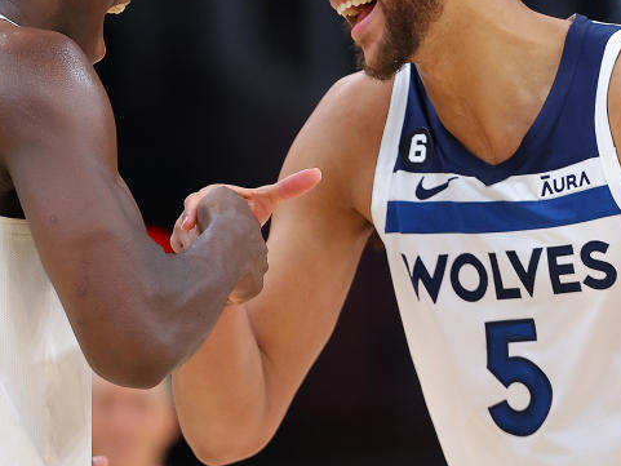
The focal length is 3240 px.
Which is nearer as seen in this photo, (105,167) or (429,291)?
(105,167)

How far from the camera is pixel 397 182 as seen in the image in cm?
711

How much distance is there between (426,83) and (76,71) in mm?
1987

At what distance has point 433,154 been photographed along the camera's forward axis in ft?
23.1

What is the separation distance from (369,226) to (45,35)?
2289mm

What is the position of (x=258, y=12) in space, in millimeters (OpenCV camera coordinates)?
(-290, -1238, 18142)

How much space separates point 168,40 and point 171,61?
0.12 m

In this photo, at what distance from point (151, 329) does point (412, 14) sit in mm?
1992

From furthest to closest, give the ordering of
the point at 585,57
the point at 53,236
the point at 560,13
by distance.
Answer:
1. the point at 560,13
2. the point at 585,57
3. the point at 53,236

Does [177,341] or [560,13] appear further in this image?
[560,13]

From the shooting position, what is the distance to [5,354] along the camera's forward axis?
5380mm

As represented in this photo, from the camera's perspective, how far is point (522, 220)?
6.67 meters

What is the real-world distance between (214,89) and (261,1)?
726 millimetres

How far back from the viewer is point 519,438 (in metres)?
6.74

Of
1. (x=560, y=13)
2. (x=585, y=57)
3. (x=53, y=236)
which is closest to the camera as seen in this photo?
(x=53, y=236)

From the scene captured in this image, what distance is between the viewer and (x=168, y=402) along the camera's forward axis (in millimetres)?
12921

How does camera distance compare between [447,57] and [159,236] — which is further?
[159,236]

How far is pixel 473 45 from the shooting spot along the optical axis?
695 centimetres

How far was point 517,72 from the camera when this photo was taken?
6.90m

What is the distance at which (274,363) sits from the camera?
736 centimetres

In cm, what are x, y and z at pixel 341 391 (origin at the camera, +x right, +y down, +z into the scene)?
(17, 87, 1781)

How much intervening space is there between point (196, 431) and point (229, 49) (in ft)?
34.7

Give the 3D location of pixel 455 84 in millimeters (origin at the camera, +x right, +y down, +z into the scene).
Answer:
(311, -320, 6971)
